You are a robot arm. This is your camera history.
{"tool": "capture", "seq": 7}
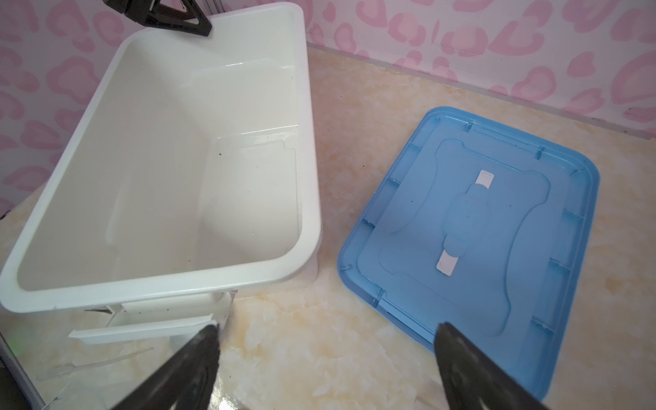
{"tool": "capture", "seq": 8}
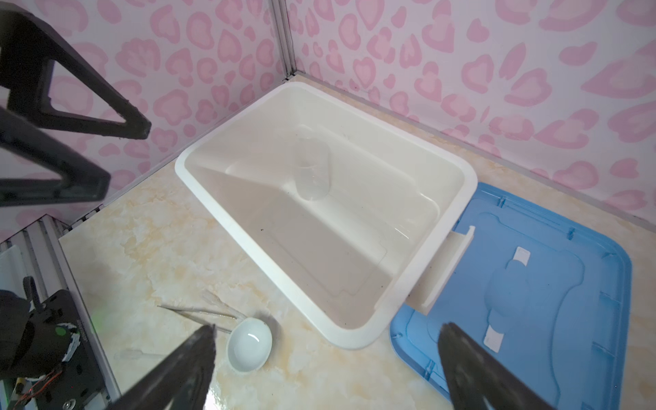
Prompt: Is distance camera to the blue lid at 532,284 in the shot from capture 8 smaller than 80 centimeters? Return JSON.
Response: {"estimate": true}

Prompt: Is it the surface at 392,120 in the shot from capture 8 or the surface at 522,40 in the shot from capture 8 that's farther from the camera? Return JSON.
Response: {"estimate": "surface at 392,120 in the shot from capture 8"}

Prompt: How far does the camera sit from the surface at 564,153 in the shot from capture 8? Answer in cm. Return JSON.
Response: {"estimate_cm": 42.5}

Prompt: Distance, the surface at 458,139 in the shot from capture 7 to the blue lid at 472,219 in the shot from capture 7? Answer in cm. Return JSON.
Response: {"estimate_cm": 13.2}

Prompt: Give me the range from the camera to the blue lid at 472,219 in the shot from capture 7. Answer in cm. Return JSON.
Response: {"estimate_cm": 31.5}

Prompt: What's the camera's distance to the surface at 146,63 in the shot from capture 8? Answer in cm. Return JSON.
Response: {"estimate_cm": 51.7}

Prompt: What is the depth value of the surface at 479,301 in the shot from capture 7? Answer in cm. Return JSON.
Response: {"estimate_cm": 27.3}

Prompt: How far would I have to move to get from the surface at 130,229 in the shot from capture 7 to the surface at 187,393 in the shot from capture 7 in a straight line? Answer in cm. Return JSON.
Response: {"estimate_cm": 26.1}

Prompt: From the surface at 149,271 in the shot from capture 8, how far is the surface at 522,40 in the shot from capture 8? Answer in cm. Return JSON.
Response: {"estimate_cm": 73.9}

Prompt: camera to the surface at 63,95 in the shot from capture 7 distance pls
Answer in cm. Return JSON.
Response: {"estimate_cm": 48.4}

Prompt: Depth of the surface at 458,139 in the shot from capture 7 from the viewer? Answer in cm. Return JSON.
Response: {"estimate_cm": 37.3}

